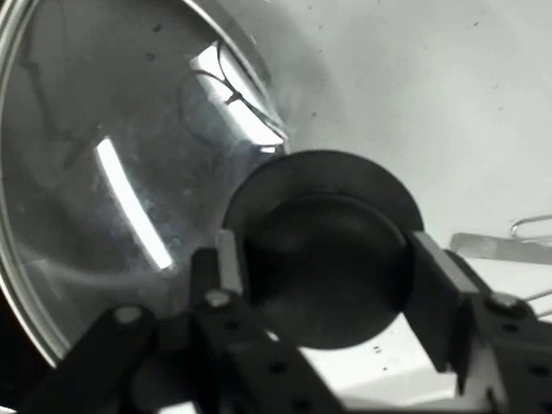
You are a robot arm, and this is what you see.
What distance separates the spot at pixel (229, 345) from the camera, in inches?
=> Its depth is about 4 inches.
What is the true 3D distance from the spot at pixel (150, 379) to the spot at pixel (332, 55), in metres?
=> About 0.27 metres.
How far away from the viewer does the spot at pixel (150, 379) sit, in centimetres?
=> Roughly 11 centimetres from the viewpoint.
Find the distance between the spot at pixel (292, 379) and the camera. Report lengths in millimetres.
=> The camera is 95 millimetres from the spot at pixel (292, 379).
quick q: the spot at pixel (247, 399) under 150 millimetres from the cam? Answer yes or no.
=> Yes.
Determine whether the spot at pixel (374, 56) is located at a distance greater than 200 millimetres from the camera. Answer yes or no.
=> Yes.
